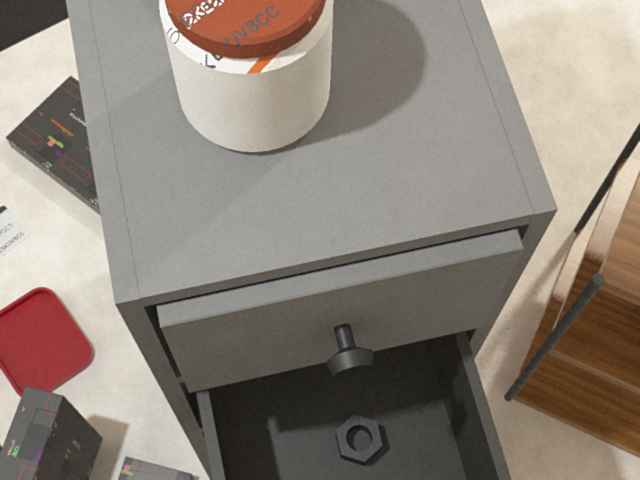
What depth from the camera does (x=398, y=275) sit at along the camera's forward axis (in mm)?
506

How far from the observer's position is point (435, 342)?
74.8cm

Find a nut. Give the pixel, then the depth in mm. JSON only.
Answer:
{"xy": [358, 425], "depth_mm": 741}

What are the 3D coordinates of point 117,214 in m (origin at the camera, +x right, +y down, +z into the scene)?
(-0.105, -0.013, 0.501)

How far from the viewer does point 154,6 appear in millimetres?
554

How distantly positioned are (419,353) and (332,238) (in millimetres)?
306

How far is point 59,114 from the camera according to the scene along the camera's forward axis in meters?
1.193

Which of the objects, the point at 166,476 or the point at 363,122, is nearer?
the point at 363,122

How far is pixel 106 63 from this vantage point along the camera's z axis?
1.765 feet

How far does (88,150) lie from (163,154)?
68.9 cm

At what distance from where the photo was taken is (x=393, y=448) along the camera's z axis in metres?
0.748

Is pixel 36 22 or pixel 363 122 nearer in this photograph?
pixel 363 122

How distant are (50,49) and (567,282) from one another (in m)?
0.719

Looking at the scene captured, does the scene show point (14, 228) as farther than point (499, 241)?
Yes

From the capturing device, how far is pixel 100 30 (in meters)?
0.547

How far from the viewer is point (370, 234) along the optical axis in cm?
49.8

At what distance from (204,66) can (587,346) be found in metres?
0.585

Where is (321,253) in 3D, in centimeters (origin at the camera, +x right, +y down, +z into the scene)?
(0.1, 0.7, 49.4)
